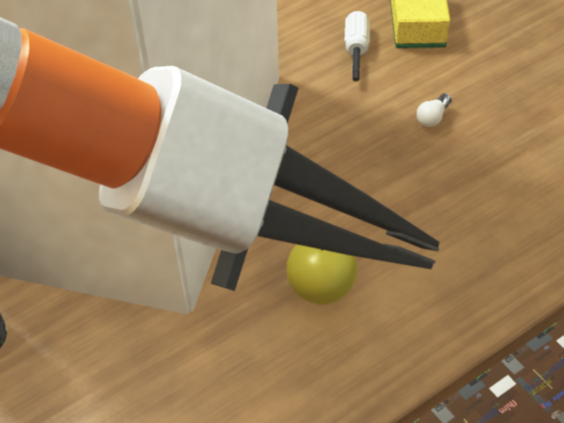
Compute the depth of the point at (119, 318) in camera coordinates. Give it in cm. Answer in JSON.
=> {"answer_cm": 82.1}
Between the point at (13, 18) and the point at (302, 298), how much farther out is the latter, in cm? Answer in JSON.
=> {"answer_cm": 21.7}
How far apart, point to point, are the screwdriver near (357, 39) and the bulb near (433, 110), in cm? Answer in JSON.
=> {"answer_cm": 13.1}
I'm wondering how far the point at (336, 116) is from the point at (235, 321). Give it in cm. Answer in JSON.
=> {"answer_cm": 26.7}
What is the distance between the camera and the screwdriver near (357, 39), in cm? Answer in JSON.
=> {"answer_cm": 100.9}
Quick one: the bulb near (433, 110) nearer the lens than the point at (182, 233)? Answer in JSON.
=> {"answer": false}
Is the point at (235, 321) out past 56 cm from the camera? Answer in JSON.
=> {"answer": true}
